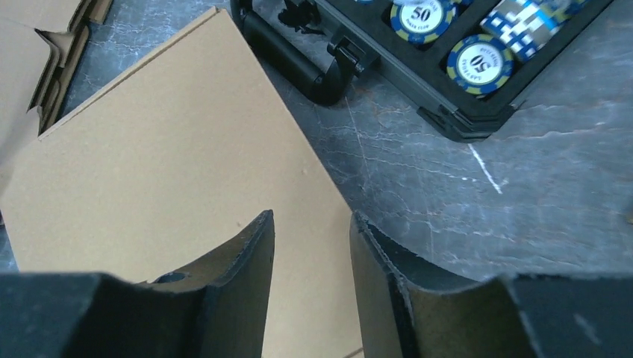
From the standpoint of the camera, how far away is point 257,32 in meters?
0.274

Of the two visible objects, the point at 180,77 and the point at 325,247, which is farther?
the point at 180,77

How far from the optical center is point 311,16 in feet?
0.798

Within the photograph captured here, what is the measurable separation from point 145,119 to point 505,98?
249 millimetres

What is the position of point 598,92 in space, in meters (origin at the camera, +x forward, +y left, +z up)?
(0.239, -0.212, 0.066)

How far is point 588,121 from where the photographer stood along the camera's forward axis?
23.8 centimetres

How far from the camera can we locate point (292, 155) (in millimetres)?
214

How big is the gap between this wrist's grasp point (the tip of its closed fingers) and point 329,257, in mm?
62

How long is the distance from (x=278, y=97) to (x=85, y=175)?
0.161 metres

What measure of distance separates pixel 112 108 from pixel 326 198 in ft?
0.595

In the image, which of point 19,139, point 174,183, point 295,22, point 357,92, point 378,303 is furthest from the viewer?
point 19,139

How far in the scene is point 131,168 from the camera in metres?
0.237

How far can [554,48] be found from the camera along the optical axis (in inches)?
7.74

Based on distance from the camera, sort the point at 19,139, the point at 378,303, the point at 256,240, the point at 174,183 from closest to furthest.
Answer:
the point at 378,303 < the point at 256,240 < the point at 174,183 < the point at 19,139

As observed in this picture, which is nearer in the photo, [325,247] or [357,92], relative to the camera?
[325,247]

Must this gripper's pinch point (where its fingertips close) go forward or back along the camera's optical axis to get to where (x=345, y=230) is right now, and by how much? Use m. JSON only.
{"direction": "forward", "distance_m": 0.052}

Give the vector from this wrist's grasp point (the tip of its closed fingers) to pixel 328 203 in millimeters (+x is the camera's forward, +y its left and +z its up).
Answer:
(57, -10, 2)

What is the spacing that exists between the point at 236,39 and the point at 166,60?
0.057 meters

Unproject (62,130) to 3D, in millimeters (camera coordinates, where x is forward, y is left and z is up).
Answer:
(253, 200, 39)

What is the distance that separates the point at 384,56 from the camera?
21.5cm

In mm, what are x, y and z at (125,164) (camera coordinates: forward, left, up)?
(239, 141, 12)

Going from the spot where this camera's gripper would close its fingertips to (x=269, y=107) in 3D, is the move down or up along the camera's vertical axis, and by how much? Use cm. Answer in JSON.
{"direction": "up", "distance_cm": 6.7}

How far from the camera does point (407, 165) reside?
0.260m

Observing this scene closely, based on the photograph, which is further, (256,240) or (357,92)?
(357,92)

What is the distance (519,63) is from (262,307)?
21.4 cm

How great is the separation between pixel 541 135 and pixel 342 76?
0.519ft

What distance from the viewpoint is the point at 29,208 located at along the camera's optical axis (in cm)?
25.0
